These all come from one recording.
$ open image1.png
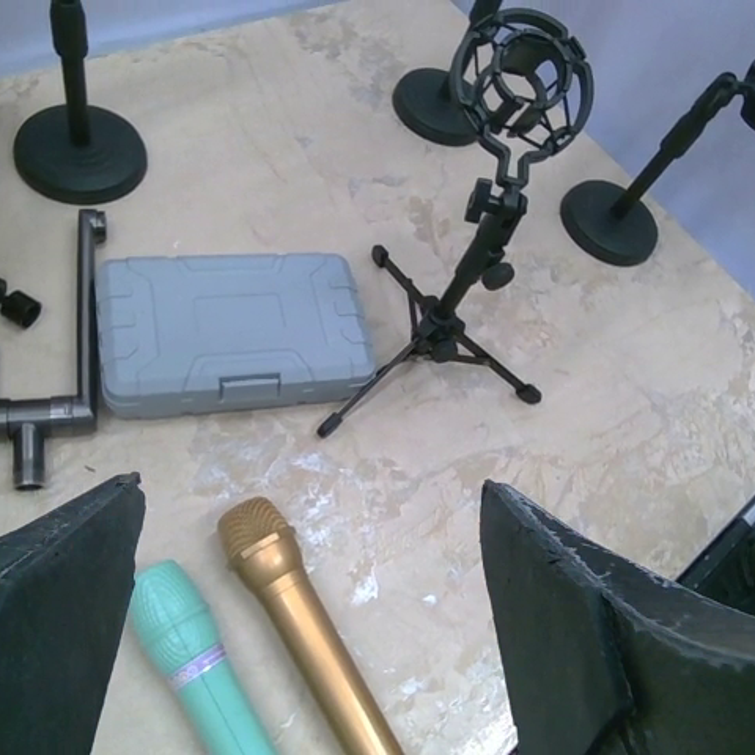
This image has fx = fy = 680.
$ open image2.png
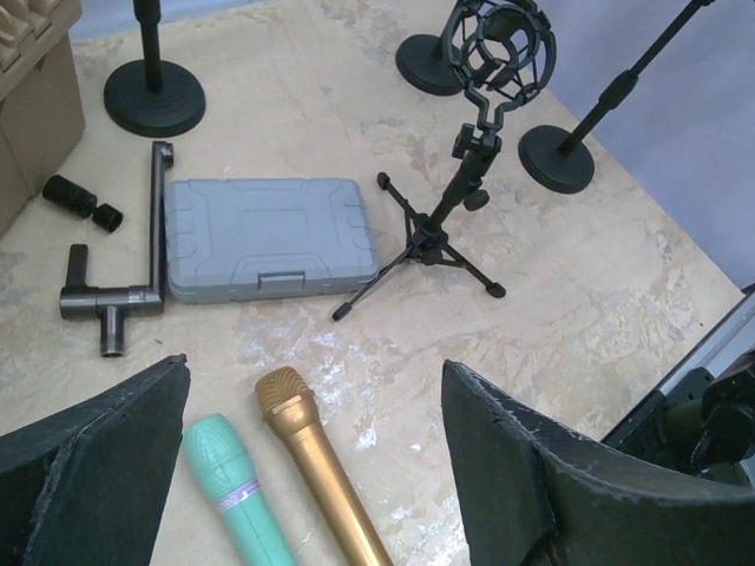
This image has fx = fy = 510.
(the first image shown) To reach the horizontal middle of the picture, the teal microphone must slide right.
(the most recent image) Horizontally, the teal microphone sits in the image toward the left.
